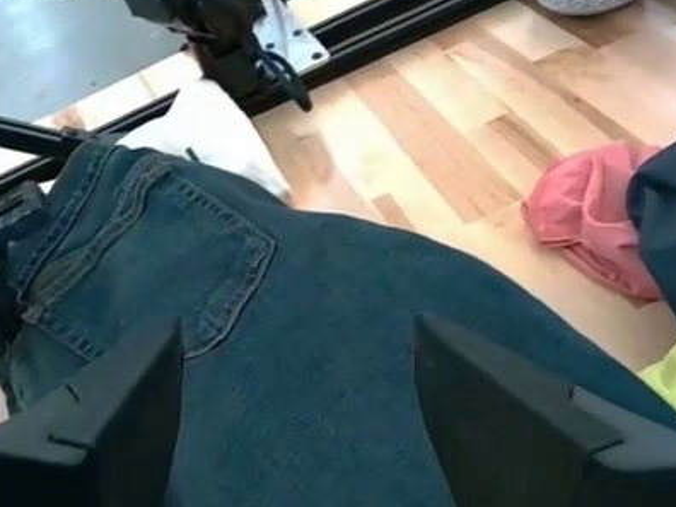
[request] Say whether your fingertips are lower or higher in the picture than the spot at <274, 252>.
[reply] lower
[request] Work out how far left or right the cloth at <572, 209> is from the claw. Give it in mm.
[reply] 170 right
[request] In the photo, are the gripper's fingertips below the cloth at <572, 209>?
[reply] yes
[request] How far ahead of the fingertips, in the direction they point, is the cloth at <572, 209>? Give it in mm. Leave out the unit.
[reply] 209
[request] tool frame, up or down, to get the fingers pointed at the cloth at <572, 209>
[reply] down
